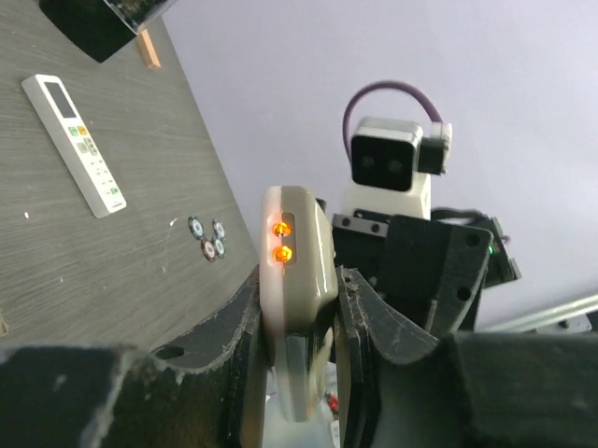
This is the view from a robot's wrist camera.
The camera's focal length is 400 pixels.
Q: Can you measure point (487, 106) to the remote at (295, 271)? Use centimeters.
A: approx. 82 centimetres
Q: Taking point (147, 168) as the reference, how far behind it is point (487, 106) in depth? Use centimeters.
A: approx. 22 centimetres
Q: Depth reading at the remote at (295, 271)? Use centimeters.
A: approx. 11 centimetres
Q: So how far away from us is point (13, 293) in this picture? Use centimeters.
A: approx. 31 centimetres
Q: I want to know how far point (354, 280) is from the camera. Use centimeters.
A: approx. 13 centimetres
Q: Point (286, 302) — depth? Use centimeters.
A: approx. 11 centimetres
Q: What's the distance to point (54, 301) from the camera position? Use centimeters.
A: approx. 35 centimetres
